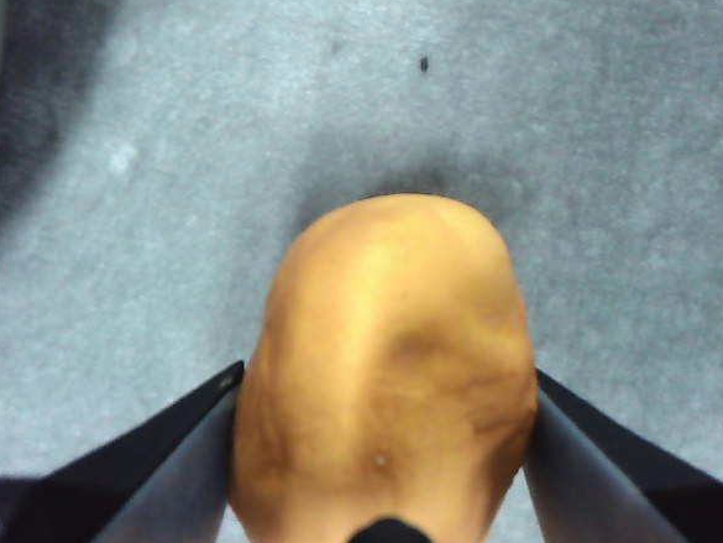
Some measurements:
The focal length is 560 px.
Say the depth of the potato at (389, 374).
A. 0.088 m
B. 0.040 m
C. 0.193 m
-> A. 0.088 m
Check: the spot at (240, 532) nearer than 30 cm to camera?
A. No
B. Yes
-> B. Yes
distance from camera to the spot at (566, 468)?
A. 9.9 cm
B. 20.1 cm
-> A. 9.9 cm
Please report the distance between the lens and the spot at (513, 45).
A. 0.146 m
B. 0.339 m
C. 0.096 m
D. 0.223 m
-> A. 0.146 m
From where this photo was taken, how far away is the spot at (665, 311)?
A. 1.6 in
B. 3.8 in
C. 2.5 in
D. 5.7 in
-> D. 5.7 in
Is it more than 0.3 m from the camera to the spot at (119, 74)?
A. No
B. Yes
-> A. No
